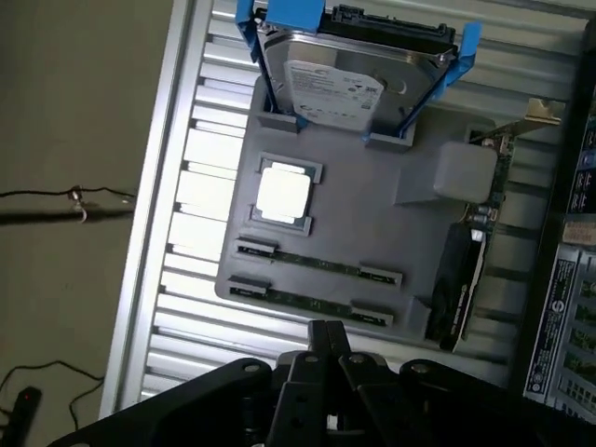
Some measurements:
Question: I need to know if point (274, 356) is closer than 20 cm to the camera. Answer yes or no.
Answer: No.

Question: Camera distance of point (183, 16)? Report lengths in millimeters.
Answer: 335

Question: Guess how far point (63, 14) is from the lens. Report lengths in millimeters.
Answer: 1234

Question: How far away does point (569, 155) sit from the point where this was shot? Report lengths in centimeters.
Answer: 30.9

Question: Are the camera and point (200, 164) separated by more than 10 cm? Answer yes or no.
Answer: Yes.

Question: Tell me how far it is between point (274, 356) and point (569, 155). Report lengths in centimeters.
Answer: 31.5

